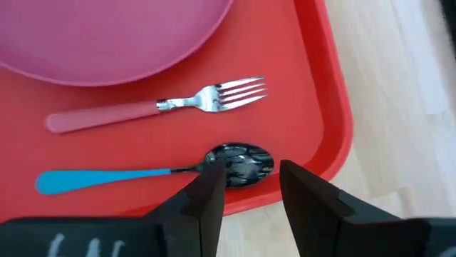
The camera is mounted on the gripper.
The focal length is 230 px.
Input: Robot, how far forward along the tool axis is the spoon seen at (149,171) from your fingertips?
A) 8.7cm B) 39.0cm C) 18.4cm D) 4.1cm
Output: A) 8.7cm
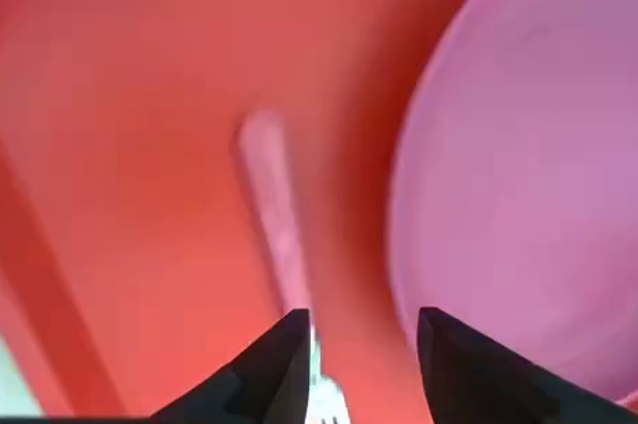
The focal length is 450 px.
Input: Robot, how far forward along the tool axis is the pink-handled fork seen at (275,232) from your fingertips?
A) 4.5cm B) 2.2cm C) 19.5cm D) 9.4cm
Output: D) 9.4cm
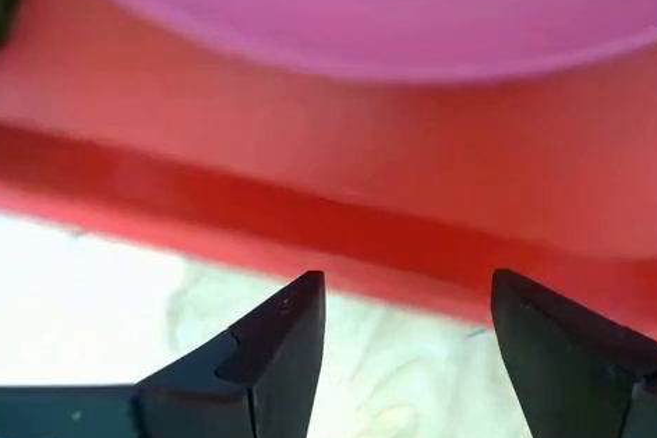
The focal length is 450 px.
Input: Robot, how far forward along the tool axis is the plate seen at (449,18) from your fingertips?
A) 1.8cm B) 3.1cm
Output: A) 1.8cm
